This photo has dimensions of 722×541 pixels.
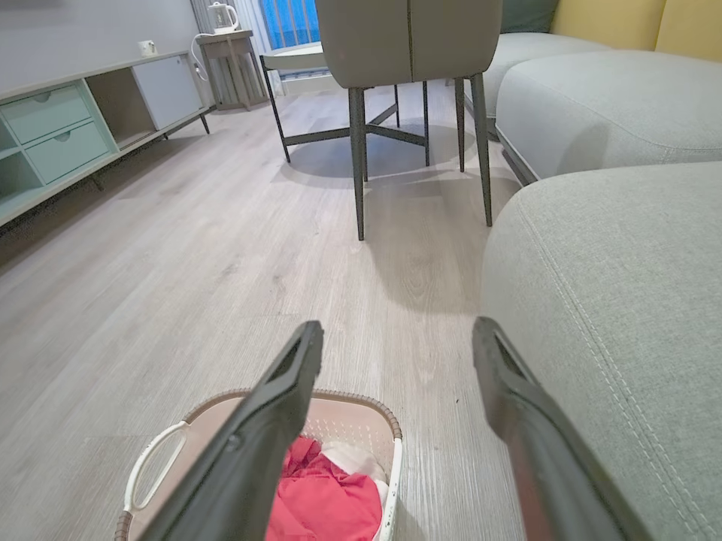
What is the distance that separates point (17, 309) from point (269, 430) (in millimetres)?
1436

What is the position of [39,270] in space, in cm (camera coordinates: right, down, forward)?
(-108.6, 0.1, 131.5)

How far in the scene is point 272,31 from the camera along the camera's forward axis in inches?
131.29

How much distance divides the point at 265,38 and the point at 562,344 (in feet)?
12.479

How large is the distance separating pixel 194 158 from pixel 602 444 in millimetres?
2317

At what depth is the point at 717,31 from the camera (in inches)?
41.40

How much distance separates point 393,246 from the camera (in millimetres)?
1049

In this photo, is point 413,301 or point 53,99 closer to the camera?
point 413,301

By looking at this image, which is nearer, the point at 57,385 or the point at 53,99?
the point at 57,385

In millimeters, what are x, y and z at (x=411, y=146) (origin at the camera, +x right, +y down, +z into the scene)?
(237, -585, 1721)

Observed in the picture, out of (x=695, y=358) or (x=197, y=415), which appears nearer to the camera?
(x=695, y=358)

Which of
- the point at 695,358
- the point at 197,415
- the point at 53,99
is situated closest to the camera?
the point at 695,358

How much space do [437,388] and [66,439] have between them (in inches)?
27.06

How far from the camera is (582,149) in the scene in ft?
2.434

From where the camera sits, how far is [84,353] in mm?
907

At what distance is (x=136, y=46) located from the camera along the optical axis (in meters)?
2.401

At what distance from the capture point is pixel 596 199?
1.297 feet

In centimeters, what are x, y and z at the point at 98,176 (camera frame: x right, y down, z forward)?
(-134.6, -48.3, 198.3)

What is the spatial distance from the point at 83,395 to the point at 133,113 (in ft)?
5.705

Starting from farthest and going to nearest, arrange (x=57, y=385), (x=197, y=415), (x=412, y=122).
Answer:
1. (x=412, y=122)
2. (x=57, y=385)
3. (x=197, y=415)

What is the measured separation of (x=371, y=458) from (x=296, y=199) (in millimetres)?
1106

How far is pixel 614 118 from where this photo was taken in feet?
2.161

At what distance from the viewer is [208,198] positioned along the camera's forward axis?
62.78 inches
